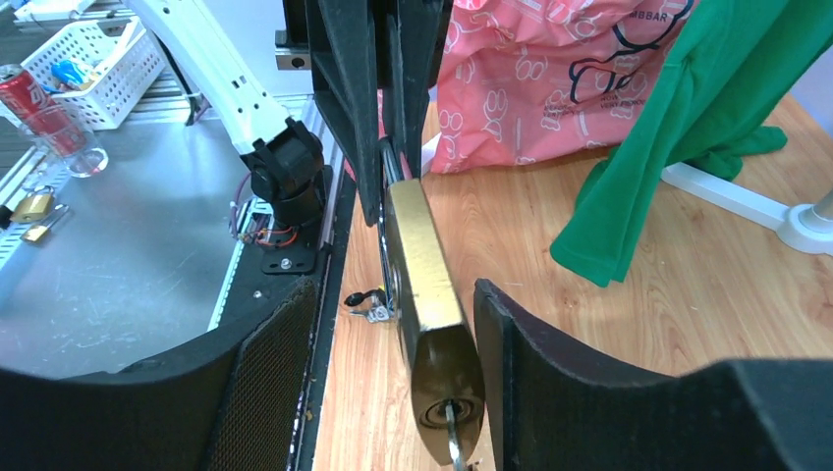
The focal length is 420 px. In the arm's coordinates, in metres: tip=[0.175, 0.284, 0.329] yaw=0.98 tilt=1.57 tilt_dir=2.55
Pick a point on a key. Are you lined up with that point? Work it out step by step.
Key: pixel (453, 436)
Where the gripper would land, going straight down: (395, 288)
Gap right in the image ~ 0.016 m
Gap up in the image ~ -0.054 m
Image right, in the arm's axes = (cos(yaw), sin(yaw)) = (cos(0.98), sin(0.98)) = (0.557, 0.830)
Image up, in the arm's axes = (-sin(yaw), cos(yaw)) = (-0.830, 0.557)
Move = gap right * image right + gap up * image up = 0.016 * (0.557, 0.830) + (-0.054) * (-0.830, 0.557) = (0.054, -0.017) m
Target = tip + move = (0.175, 0.284) + (0.054, -0.017) = (0.229, 0.267) m
Length of the move = sqrt(0.054**2 + (-0.017)**2) = 0.057 m
Lined up (within 0.02 m)? 0.057 >= 0.02, so no
